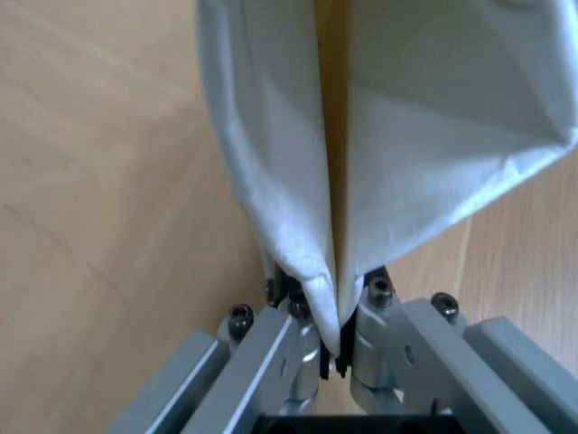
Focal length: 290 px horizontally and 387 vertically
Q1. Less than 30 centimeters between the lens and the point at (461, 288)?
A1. Yep

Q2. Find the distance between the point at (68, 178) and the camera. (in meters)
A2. 0.167 meters

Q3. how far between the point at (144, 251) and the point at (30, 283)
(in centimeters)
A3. 5.7 centimeters

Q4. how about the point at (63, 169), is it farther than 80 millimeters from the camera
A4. Yep

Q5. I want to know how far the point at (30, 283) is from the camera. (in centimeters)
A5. 14.7 centimeters

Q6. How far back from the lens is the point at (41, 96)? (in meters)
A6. 0.188 meters

